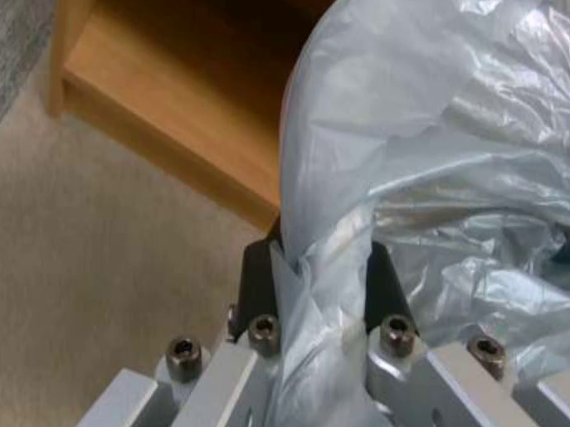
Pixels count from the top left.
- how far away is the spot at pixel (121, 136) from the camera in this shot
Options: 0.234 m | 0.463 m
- 0.463 m
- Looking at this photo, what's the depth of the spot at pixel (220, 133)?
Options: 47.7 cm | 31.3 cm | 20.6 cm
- 47.7 cm
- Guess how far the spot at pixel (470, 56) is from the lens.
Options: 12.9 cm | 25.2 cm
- 12.9 cm
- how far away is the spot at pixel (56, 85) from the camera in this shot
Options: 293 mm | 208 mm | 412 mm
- 412 mm
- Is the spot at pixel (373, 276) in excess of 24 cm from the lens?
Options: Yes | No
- No
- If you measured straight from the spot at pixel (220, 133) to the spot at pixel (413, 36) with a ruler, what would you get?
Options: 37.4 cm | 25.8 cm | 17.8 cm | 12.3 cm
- 37.4 cm
